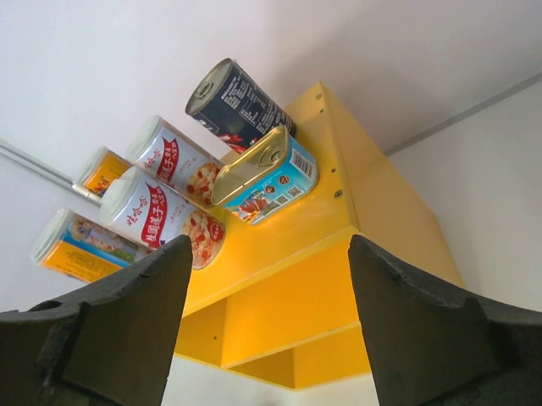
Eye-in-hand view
Seen from the wrist camera, if the dark can near (226, 103) were carried over to a box held by the gripper, which way would the dark can near (226, 103) move, right or left?
(A) left (B) right
Answer:
B
To close the horizontal gap between the dark can near (226, 103) and the gripper by moving only the gripper, should it be shifted right or left?
(A) left (B) right
Answer:
A
